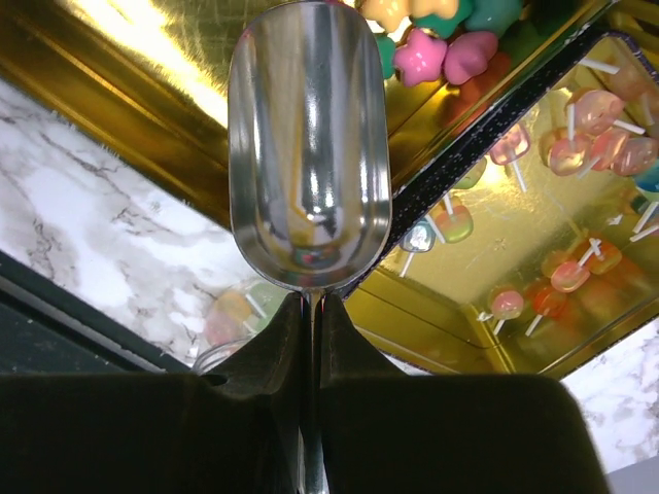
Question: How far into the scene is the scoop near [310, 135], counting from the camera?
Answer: It's roughly 14.7 centimeters from the lens.

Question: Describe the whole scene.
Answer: A dark gripper holds a shiny metal scoop over two gold-coloured trays on a white marbled surface. One tray holds colourful glossy pieces, some shaped like stars, and the other holds small translucent pieces on white sticks. A dark strip runs along the lower left.

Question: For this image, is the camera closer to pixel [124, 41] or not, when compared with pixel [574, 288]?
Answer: yep

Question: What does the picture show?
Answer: A gripper is holding a metal scoop above gold trays of small, colourful, candy-like pieces.

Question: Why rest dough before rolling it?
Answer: To relax the gluten

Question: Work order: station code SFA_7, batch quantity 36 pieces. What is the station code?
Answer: The station code is SFA_7.

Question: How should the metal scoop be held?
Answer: Firmly by its handle, keeping it level

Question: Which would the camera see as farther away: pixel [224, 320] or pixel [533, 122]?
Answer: Pixel [224, 320] is deeper.

